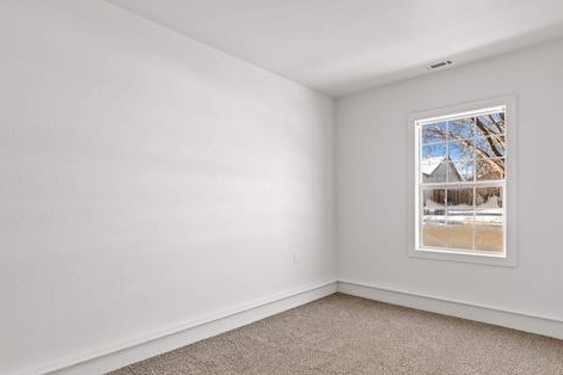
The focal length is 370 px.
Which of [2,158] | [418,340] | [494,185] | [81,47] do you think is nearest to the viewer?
[2,158]

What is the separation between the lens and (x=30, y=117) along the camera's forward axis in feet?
7.24

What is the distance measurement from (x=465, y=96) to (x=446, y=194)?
990 millimetres

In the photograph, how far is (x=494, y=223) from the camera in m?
3.50

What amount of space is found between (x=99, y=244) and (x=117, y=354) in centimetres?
79

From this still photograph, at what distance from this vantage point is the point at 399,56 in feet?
11.3

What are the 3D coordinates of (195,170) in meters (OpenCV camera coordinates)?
(-0.72, -0.14, 3.09)

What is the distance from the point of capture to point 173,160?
294cm

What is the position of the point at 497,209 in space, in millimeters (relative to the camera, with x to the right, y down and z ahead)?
(2072, 218, 3476)

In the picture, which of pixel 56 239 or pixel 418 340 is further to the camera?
pixel 418 340

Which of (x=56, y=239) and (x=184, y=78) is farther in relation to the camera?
(x=184, y=78)

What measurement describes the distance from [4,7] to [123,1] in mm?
712

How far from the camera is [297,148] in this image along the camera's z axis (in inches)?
164

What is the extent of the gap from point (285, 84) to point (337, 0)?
5.09ft

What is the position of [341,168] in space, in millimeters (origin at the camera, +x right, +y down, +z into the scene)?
(759, -225, 4642)

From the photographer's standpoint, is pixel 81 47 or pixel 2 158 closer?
pixel 2 158

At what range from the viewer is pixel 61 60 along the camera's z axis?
2360 millimetres

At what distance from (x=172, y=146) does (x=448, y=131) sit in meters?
2.79

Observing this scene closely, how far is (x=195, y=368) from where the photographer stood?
248 cm

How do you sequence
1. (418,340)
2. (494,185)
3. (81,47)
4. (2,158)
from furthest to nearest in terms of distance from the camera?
(494,185)
(418,340)
(81,47)
(2,158)

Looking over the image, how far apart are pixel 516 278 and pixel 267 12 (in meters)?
3.10

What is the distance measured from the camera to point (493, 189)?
352 cm

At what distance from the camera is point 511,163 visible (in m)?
3.32
